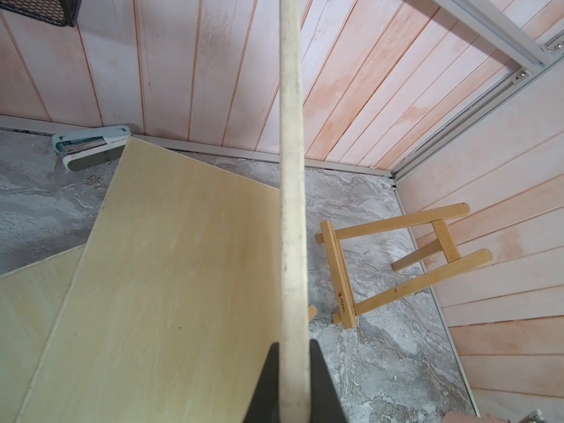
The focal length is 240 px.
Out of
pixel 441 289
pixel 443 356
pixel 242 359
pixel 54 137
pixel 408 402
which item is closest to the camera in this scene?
pixel 242 359

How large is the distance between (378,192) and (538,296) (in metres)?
0.395

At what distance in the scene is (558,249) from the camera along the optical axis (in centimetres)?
43.7

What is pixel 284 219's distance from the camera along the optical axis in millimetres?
70

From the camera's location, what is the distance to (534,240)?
0.467m

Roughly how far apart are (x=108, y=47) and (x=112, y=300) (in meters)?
0.302

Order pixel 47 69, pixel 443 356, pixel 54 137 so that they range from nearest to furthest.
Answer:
pixel 47 69, pixel 54 137, pixel 443 356

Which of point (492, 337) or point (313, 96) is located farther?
point (492, 337)

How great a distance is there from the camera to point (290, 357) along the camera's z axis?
0.208 ft

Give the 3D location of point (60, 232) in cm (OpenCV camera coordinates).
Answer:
(-30.8, 2.8, 35.2)

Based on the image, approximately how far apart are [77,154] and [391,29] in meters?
0.521

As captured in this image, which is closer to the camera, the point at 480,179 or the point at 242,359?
the point at 242,359

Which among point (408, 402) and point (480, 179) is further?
point (480, 179)

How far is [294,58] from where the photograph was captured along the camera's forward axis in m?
0.075

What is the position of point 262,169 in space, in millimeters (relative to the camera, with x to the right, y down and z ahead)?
(-41, -87, 532)

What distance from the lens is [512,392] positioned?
0.497 metres

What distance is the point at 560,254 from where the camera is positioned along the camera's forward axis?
43.5 centimetres

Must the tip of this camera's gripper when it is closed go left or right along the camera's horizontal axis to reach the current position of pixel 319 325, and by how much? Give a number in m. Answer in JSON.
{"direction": "right", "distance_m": 0.065}

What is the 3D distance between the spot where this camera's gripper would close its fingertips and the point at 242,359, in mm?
254

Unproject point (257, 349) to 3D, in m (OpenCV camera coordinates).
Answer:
(-0.032, 0.175, 0.319)

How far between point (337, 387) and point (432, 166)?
1.906 ft

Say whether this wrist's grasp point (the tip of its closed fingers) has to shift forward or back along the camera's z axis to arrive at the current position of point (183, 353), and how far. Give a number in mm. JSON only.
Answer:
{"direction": "forward", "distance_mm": 192}

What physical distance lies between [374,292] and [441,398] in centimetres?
23.6

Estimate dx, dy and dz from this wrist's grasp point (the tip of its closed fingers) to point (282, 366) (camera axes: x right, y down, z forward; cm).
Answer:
(-0.6, -1.3, -3.0)

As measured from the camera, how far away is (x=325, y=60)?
0.402 meters

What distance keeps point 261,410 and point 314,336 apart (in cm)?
40.0

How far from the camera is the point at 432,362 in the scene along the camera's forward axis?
490mm
